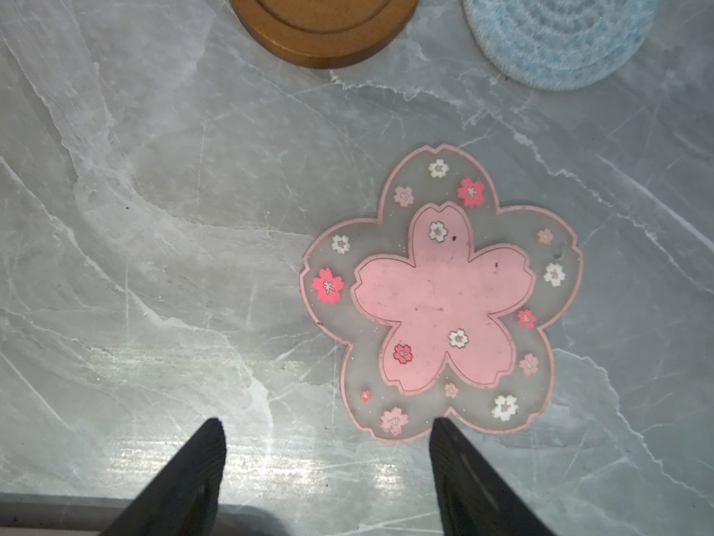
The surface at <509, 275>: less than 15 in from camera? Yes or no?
yes

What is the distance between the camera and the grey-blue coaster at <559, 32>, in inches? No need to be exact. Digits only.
7

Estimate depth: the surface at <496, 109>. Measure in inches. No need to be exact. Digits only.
7

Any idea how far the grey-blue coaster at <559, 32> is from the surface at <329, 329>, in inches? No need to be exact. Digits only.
8

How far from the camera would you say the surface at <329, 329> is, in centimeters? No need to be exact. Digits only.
17

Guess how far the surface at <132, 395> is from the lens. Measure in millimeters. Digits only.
163

